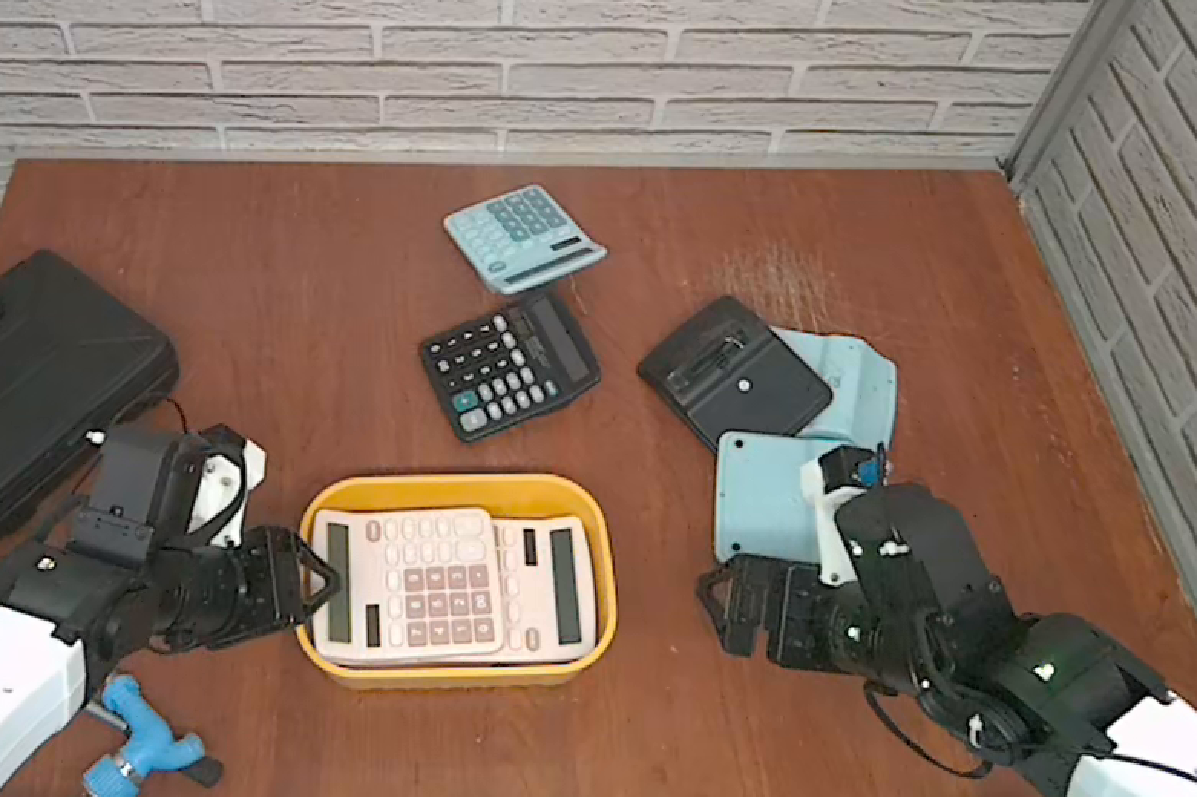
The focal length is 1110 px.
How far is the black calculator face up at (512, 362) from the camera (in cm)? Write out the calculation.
Physical span ≈ 14.6 cm
Opposite edges: (443, 397), (581, 327)
Apparent span = sqrt((581 - 443)^2 + (397 - 327)^2) = 155 px
Depth = focal length * physical span / apparent span = 1110 * 14.6 / 155 = 104.6 cm
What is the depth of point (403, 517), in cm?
90.1
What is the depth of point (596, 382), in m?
1.01
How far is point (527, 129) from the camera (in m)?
1.24
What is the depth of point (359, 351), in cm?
107.2
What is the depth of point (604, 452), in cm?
100.7
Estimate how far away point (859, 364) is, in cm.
102.9
